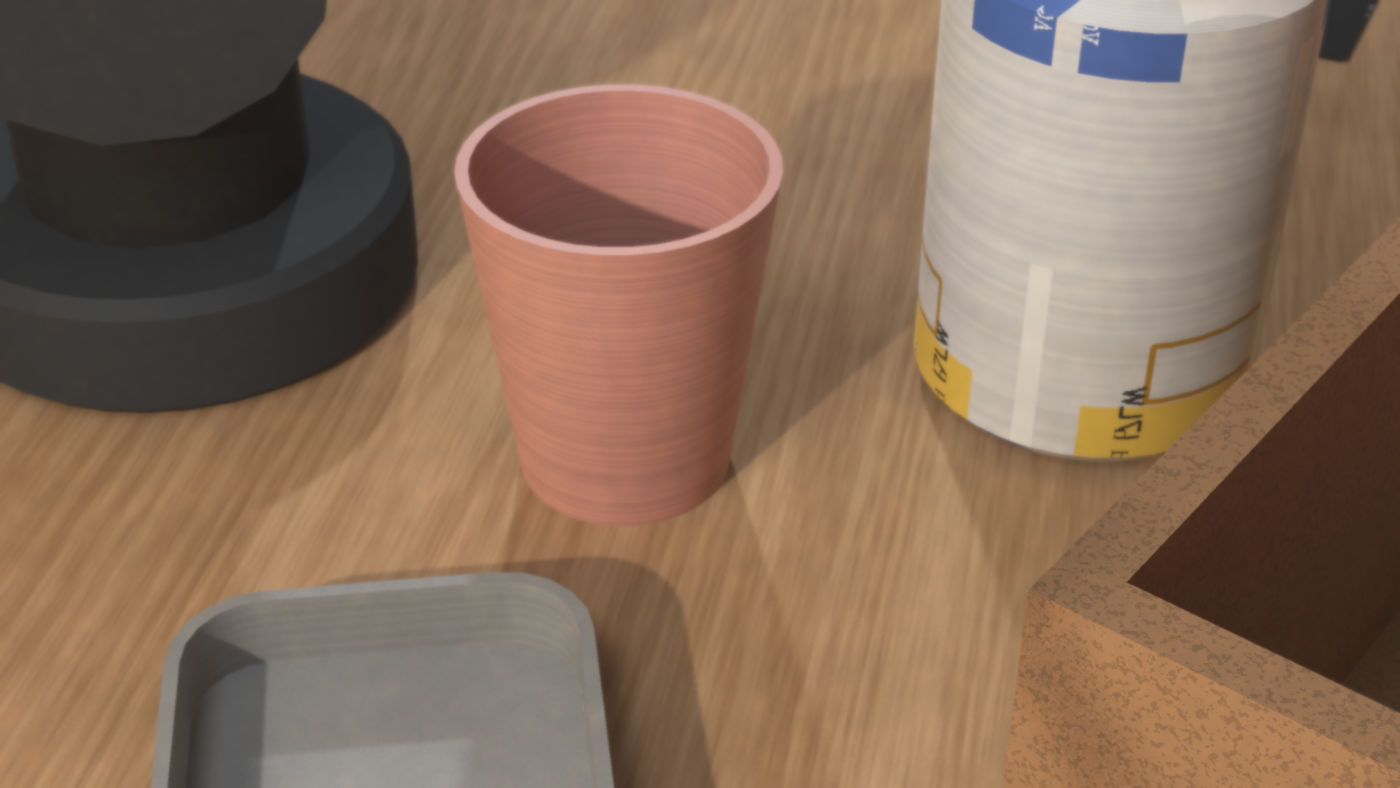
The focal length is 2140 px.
How far away from the viewer does the cup at column 621, row 321 sit? Tell me briefly. 0.463 m, roughly.
How far away from the viewer does the point at column 232, row 710 sit? Tell me briefly. 0.457 m, roughly.
How far away from the viewer does the point at column 362, row 361 sit? Tell me briefly. 0.562 m, roughly.
How far away from the viewer does the point at column 284, row 121 sit? Tell me briefly. 0.548 m, roughly.
How far away from the viewer does the point at column 859, row 76 sit? Tell me briefly. 0.685 m, roughly.
How far away from the viewer does the point at column 566, row 164 sit? Tell me briefly. 0.512 m, roughly.
What's the z-distance of the point at column 779, row 441 from the camera? Answer in a sentence. It's roughly 0.536 m from the lens.
